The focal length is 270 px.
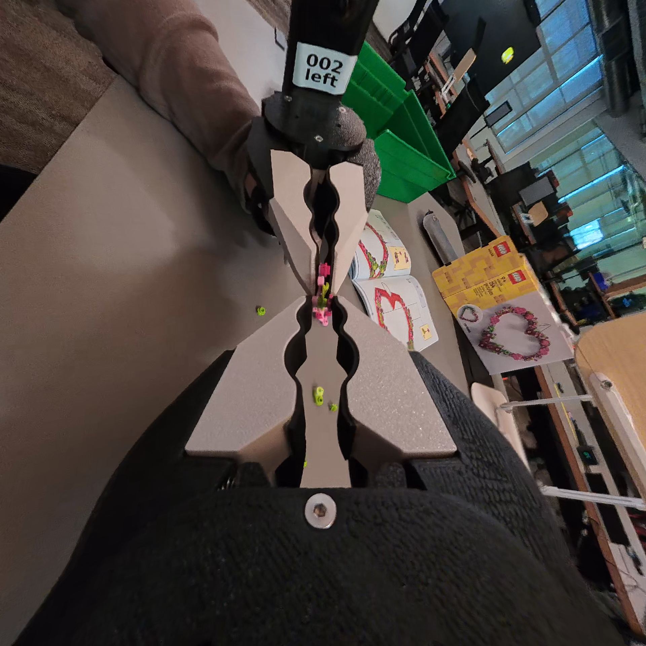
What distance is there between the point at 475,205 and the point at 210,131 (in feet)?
7.62

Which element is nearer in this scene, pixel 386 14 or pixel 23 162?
pixel 23 162

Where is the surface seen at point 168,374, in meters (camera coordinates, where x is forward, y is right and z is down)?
(0.178, -0.102, 0.034)

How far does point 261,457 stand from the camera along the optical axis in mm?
67

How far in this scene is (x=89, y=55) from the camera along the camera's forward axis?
1084 mm

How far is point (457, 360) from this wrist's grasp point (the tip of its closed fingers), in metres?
0.42

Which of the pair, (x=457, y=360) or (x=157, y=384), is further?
(x=457, y=360)

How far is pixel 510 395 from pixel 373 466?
221.6 cm

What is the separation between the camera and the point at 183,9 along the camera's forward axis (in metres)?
0.22

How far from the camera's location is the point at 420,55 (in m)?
2.66

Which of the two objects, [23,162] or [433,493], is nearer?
[433,493]

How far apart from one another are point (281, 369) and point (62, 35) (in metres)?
1.76

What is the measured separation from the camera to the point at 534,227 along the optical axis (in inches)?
161.56

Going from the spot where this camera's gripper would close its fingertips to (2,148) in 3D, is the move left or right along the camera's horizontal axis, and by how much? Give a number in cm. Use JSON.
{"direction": "left", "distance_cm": 94.1}

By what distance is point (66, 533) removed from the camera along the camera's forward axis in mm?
127

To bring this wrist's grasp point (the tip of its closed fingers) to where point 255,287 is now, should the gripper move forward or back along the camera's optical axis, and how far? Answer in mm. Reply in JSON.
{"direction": "forward", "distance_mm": 97}

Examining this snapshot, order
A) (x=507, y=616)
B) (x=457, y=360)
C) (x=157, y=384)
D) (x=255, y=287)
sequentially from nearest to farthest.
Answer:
1. (x=507, y=616)
2. (x=157, y=384)
3. (x=255, y=287)
4. (x=457, y=360)

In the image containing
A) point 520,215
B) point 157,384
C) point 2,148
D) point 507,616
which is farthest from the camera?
point 520,215

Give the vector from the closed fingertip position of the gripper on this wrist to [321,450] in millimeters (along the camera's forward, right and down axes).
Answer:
(81, -1, 123)

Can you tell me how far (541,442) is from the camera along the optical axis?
56.05 inches

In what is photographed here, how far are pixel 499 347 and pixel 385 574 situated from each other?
0.59m

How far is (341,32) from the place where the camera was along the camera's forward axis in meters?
0.16

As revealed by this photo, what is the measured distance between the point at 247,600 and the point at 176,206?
0.26 m

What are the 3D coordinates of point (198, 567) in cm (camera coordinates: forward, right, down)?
(4.3, -2.0, 3.9)

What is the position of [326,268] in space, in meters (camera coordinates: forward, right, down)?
(0.149, 0.002, -0.030)

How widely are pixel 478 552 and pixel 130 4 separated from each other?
371 mm

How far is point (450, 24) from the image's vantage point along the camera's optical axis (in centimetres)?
405.1
